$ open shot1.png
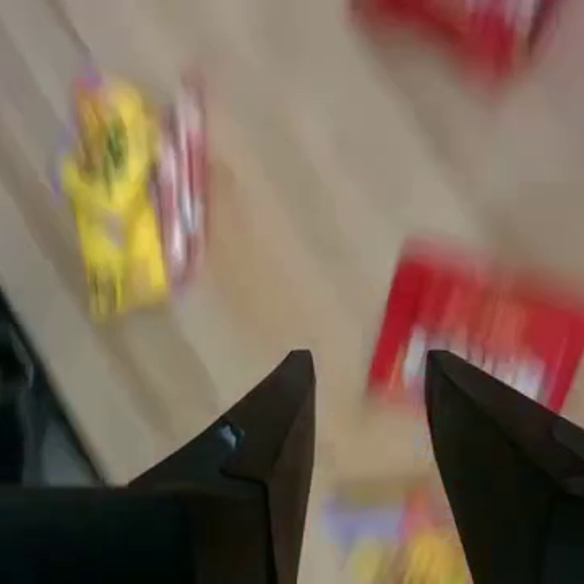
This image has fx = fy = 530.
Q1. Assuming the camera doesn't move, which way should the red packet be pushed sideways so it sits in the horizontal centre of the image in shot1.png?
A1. left

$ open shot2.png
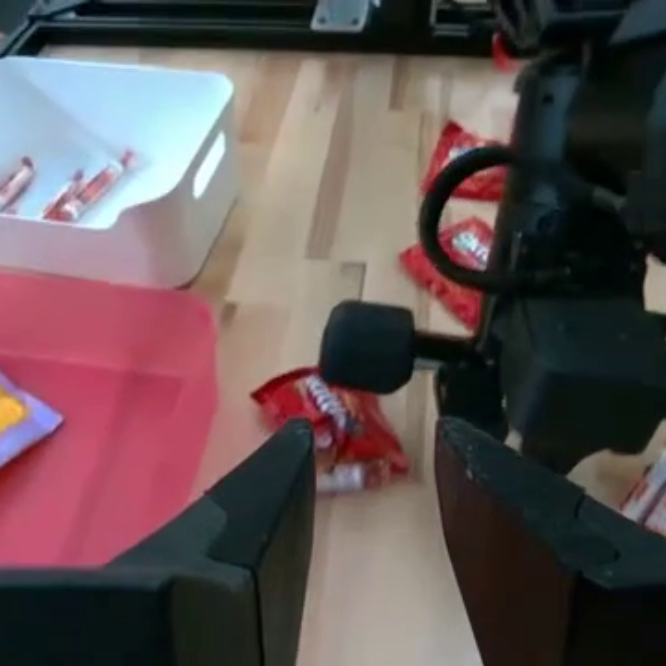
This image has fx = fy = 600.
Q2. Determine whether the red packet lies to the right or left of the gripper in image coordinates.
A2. right

